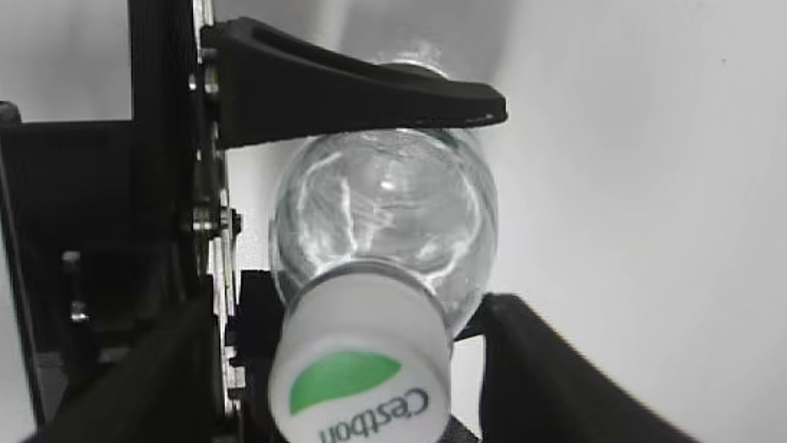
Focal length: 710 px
Reading the photo row by row from the bottom, which of the white cap at (361,365) or the bottle at (384,224) would you reach first? The white cap.
With scissors working up from the picture's bottom, which of the white cap at (361,365) or the bottle at (384,224) do they reach first? The white cap.
